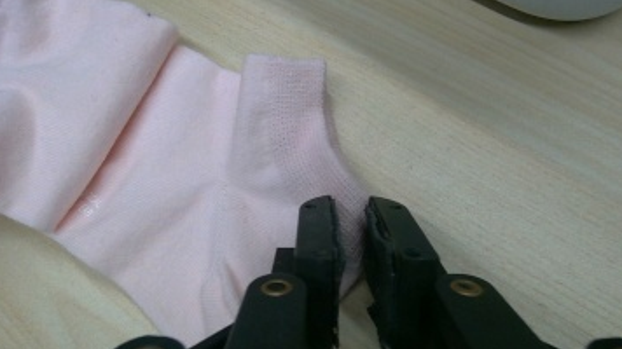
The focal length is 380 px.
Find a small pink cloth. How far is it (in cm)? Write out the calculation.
Location: (156, 156)
Edge pixels: (157, 20), (157, 325)
Size in the image = 325 - 20 = 305 px
Physical size ≈ 10.1 cm
Depth = focal length · physical size / size in the image = 380 · 10.1 / 305 = 12.6 cm
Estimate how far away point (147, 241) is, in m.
0.12
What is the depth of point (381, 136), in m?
0.12
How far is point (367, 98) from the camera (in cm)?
12.9
